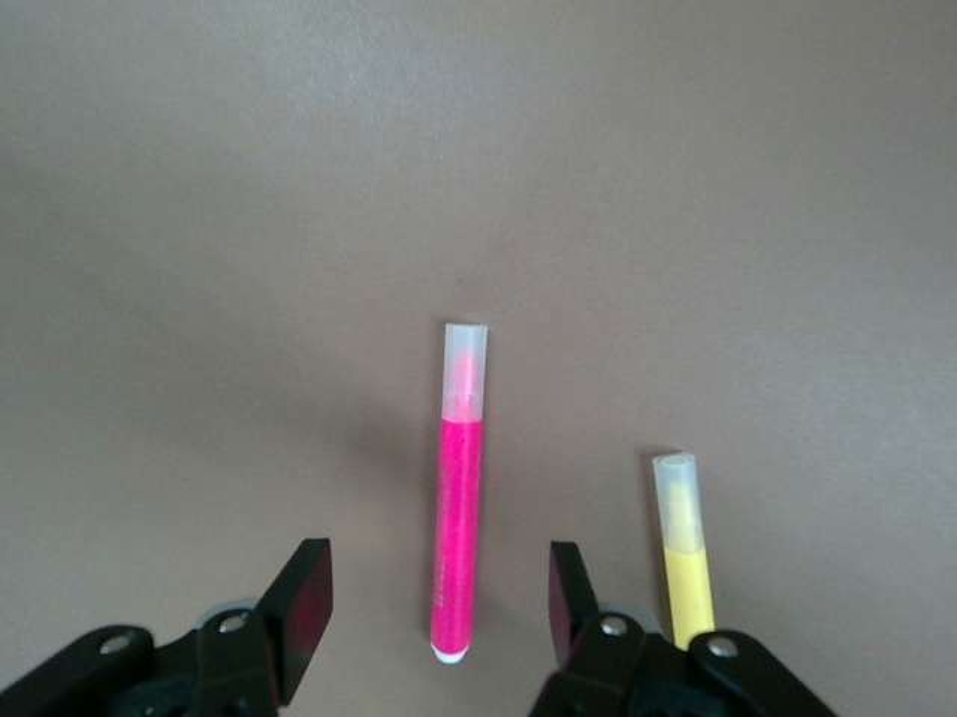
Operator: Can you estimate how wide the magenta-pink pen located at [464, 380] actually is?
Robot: That'd be about 1.4 centimeters.
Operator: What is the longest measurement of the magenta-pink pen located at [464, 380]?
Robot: My estimate is 13.0 centimeters.
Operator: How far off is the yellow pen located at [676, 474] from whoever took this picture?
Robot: Approximately 21.4 centimeters.
